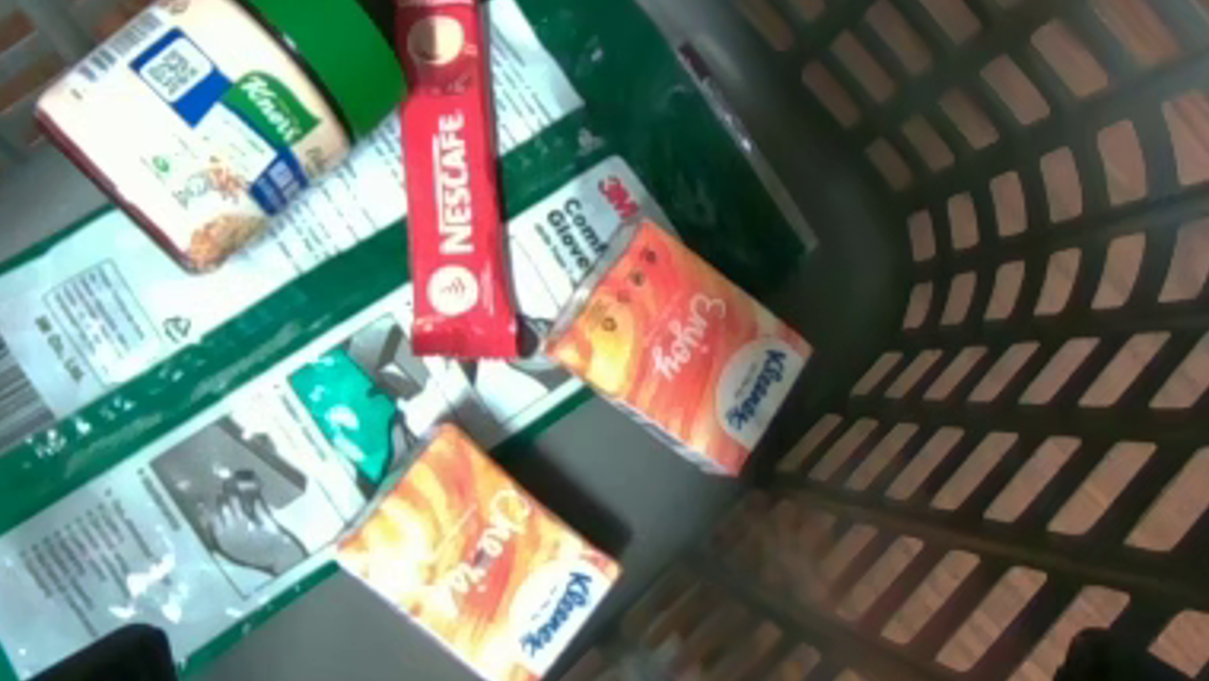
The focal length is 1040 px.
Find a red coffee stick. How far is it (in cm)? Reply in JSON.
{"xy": [447, 128], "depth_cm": 33.8}
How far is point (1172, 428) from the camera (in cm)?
21.2
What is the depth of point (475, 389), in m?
0.338
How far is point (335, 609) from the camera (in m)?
0.324
